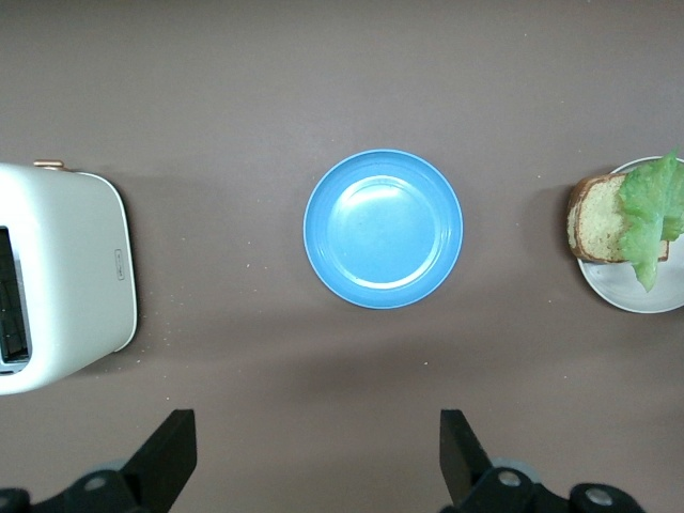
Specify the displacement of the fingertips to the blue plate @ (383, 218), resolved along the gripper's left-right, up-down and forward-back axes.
right by 58 millimetres, up by 84 millimetres and forward by 373 millimetres
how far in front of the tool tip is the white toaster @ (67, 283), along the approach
244 millimetres
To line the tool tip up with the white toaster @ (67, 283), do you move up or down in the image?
up
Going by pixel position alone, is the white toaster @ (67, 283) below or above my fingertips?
above
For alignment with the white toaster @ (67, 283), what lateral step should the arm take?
left by 265 millimetres
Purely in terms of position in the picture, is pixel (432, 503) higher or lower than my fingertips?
lower
